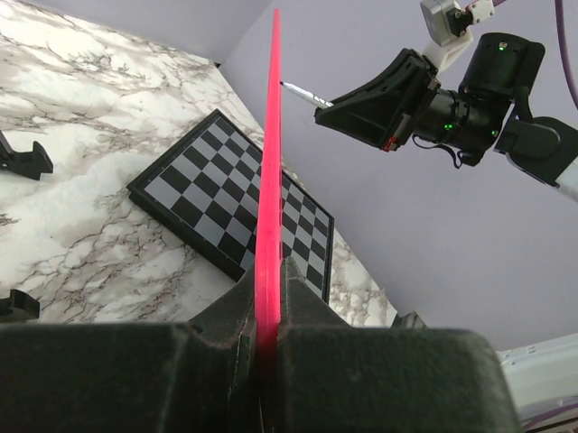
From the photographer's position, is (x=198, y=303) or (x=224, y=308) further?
(x=198, y=303)

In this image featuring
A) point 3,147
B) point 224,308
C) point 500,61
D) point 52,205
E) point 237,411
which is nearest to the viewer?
point 237,411

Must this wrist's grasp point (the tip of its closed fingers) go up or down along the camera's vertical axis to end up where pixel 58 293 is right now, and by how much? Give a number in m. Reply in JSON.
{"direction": "down", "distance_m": 0.042}

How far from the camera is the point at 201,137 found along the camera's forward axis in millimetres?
550

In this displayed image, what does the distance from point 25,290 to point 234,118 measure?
0.530 m

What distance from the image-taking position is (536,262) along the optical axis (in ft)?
2.169

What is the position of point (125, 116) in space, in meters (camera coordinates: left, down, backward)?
(0.227, -0.143, -0.482)

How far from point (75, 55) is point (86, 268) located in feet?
1.099

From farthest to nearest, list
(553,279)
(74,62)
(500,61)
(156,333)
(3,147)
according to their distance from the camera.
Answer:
(553,279) > (74,62) > (500,61) > (3,147) > (156,333)

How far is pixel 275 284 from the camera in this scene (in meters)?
0.095

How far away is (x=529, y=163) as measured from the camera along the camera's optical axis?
0.396m

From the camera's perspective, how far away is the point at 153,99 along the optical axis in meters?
0.552

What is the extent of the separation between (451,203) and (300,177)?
0.331m

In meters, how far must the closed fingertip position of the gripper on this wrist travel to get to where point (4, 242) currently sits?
0.263

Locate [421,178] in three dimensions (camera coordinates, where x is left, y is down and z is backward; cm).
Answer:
(-26.6, -8.7, -72.1)

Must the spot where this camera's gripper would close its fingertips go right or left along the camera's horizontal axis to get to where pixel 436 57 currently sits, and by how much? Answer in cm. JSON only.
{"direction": "right", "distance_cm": 15.7}

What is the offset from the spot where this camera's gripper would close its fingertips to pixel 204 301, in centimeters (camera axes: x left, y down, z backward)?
(9.1, 7.2, -24.5)

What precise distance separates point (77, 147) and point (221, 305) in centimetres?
38.7

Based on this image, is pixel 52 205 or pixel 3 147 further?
pixel 52 205

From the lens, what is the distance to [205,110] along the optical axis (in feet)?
2.158

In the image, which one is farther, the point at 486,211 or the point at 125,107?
the point at 486,211

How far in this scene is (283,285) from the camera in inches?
4.22

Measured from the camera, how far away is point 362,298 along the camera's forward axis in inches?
26.41

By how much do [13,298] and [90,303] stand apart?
7.1 centimetres

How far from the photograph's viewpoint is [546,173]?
388 millimetres

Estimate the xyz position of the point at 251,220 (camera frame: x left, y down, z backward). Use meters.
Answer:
(0.058, 0.000, -0.517)

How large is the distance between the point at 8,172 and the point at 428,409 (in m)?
0.399
